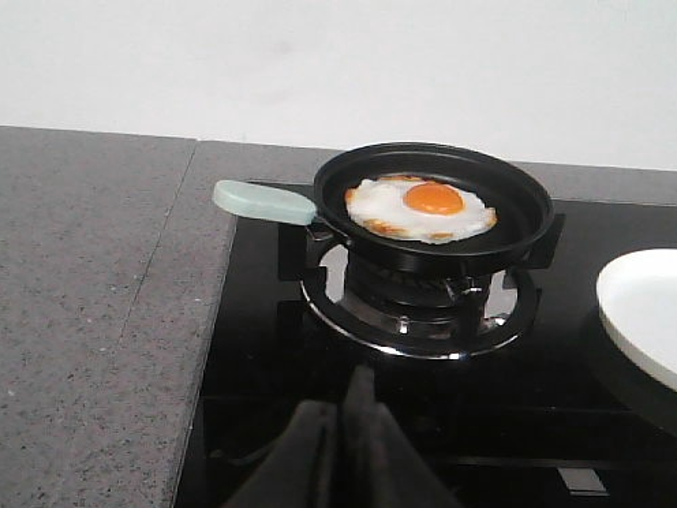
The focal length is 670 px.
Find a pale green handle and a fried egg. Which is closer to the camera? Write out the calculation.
Pale green handle: at (243, 198), depth ≈ 37.2 cm
Fried egg: at (395, 205), depth ≈ 47.2 cm
Compare the depths: 37.2 < 47.2
Answer: pale green handle
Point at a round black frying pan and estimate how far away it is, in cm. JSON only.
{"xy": [504, 187], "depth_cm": 49.8}
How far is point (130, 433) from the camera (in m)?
0.382
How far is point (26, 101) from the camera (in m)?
0.693
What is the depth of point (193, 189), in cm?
62.9
